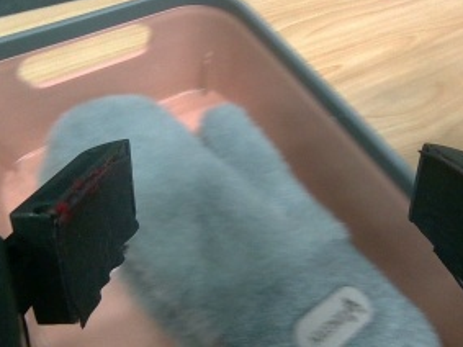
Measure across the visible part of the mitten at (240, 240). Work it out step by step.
Actual size ~ 10.1 cm
Opposite edges: (152, 319), (301, 186)
Size in pixels = sqrt((301 - 152)**2 + (319 - 186)**2) = 200 px
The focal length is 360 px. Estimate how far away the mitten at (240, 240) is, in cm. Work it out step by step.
Distance = focal length * actual size / size in pixels = 360 * 10.1 / 200 = 18.2 cm
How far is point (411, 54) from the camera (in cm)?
34.9
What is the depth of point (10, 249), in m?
0.064
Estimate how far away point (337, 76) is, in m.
0.325
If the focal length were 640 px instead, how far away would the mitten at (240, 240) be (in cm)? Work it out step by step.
Distance = focal length * actual size / size in pixels = 640 * 10.1 / 200 = 32.3 cm
